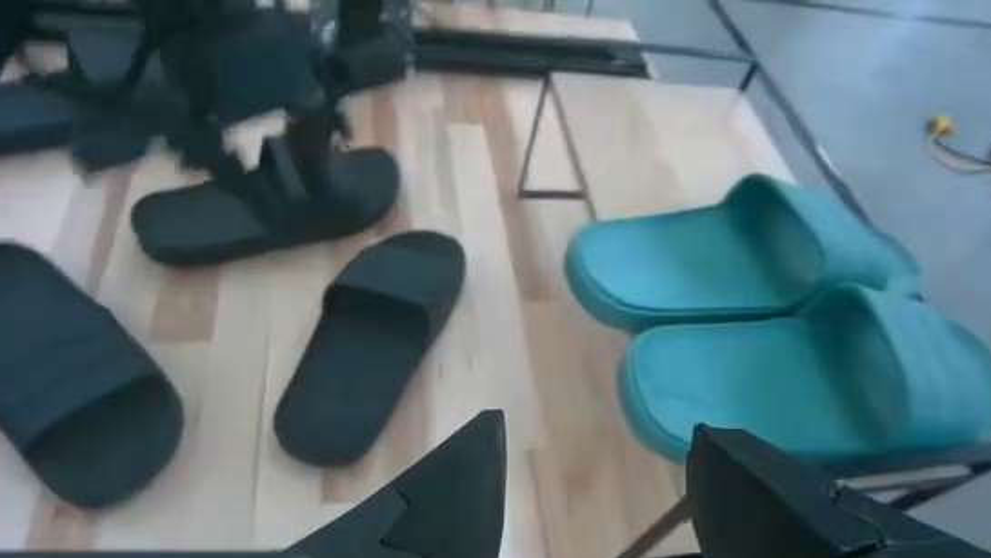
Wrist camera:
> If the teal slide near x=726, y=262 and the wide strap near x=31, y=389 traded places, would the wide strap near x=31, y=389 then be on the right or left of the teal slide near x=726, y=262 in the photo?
Right.
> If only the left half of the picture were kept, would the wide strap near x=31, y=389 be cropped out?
No.
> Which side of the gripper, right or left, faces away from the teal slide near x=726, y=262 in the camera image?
Left.
